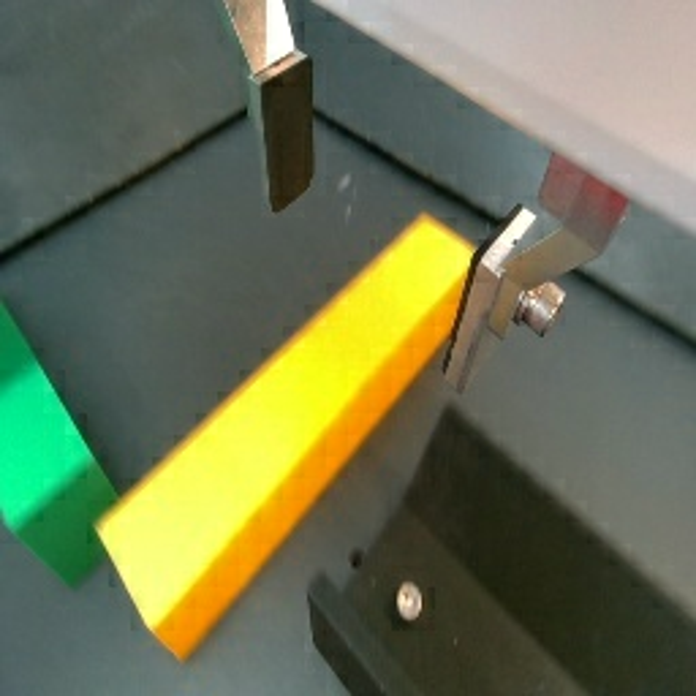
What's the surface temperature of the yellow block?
I can't tell its temperature from a photo.
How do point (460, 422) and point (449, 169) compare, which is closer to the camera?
Point (460, 422).
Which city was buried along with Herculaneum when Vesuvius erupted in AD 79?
Pompeii
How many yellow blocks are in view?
There is one yellow block.
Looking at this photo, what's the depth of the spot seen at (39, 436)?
Approximately 6.4in.
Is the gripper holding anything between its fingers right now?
No, the fingers are open with nothing clamped between them.
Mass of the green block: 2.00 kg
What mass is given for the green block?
The green block's mass is given as 2.00 kg.
